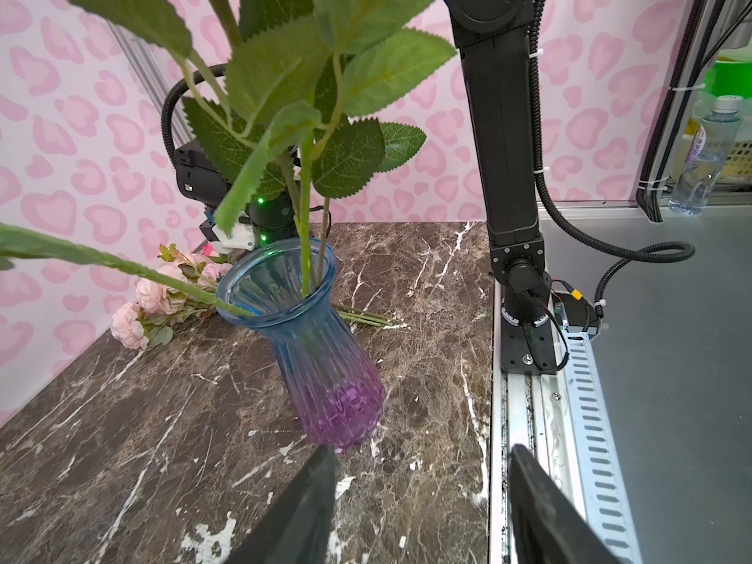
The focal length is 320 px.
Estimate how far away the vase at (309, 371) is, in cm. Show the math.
Real span ≈ 22.0 cm
Edges: (263, 247), (338, 446)
Apparent span = √((338 - 263)² + (446 - 247)²) = 213 px
Distance from the camera = focal length × real span / apparent span = 320 × 22.0 / 213 = 33.1 cm
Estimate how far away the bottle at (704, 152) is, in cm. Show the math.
Real span ≈ 6.0 cm
Edges: (691, 147), (725, 160)
Apparent span = √((725 - 691)² + (160 - 147)²) = 36 px
Distance from the camera = focal length × real span / apparent span = 320 × 6.0 / 36 = 53.3 cm
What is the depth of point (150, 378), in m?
0.495
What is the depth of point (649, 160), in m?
0.584
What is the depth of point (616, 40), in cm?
51.0
